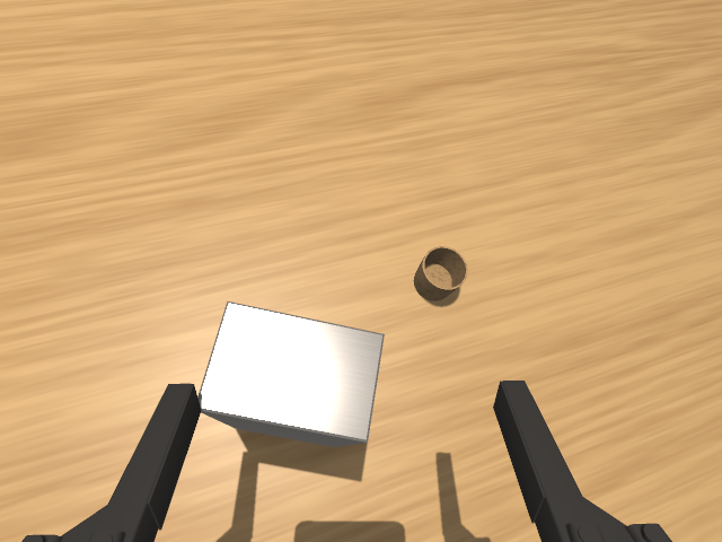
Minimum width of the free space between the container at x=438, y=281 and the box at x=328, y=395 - 3.1 in
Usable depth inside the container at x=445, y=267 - 0.9 in
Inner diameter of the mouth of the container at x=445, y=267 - 1.1 in
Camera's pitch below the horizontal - 66°
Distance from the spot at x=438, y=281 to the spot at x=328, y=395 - 6.9 in
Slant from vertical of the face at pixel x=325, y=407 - 90°
